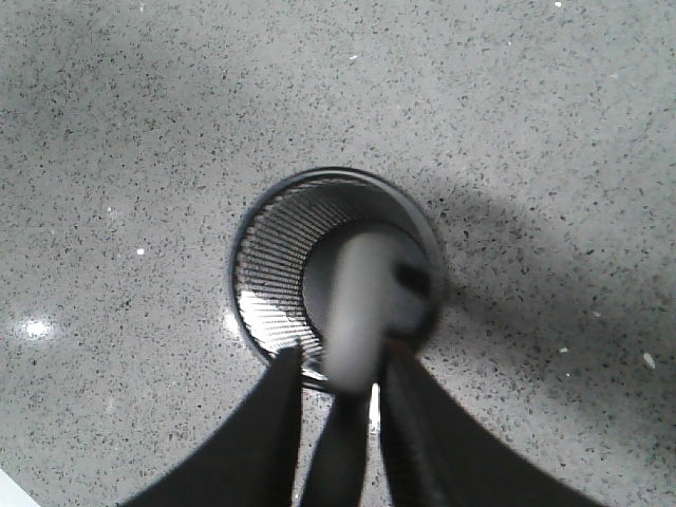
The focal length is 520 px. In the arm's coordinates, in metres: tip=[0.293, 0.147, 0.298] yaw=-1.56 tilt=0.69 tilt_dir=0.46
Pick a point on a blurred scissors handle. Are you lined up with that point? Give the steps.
Blurred scissors handle: at (360, 305)
Going straight down, the gripper lands at: (345, 383)
Offset right in the image ≈ 0.005 m
Offset up in the image ≈ 0.017 m
Image right, in the arm's axes = (cos(yaw), sin(yaw)) = (cos(-1.56), sin(-1.56)) = (0.011, -1.000)
Image up, in the arm's axes = (-sin(yaw), cos(yaw)) = (1.000, 0.011)
Move = offset right × image right + offset up × image up = 0.005 × (0.011, -1.000) + 0.017 × (1.000, 0.011) = (0.017, -0.005) m
Target = tip + move = (0.293, 0.147) + (0.017, -0.005) = (0.310, 0.142) m
Distance to move = √(0.017² + (-0.005)²) = 0.018 m
Lined up (within 0.02 m)? 0.018 < 0.02, so yes
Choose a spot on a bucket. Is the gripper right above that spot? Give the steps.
Bucket: at (275, 275)
Going straight down, the gripper lands at: (345, 383)
Offset right in the image ≈ -0.077 m
Offset up in the image ≈ 0.051 m
Image right, in the arm's axes = (cos(yaw), sin(yaw)) = (cos(-1.56), sin(-1.56)) = (0.011, -1.000)
Image up, in the arm's axes = (-sin(yaw), cos(yaw)) = (1.000, 0.011)
Move = offset right × image right + offset up × image up = -0.077 × (0.011, -1.000) + 0.051 × (1.000, 0.011) = (0.050, 0.078) m
Target = tip + move = (0.293, 0.147) + (0.050, 0.078) = (0.343, 0.225) m
Distance to move = √(0.050² + 0.078²) = 0.093 m
Lined up (within 0.02 m)? 0.093 ≥ 0.02, so no
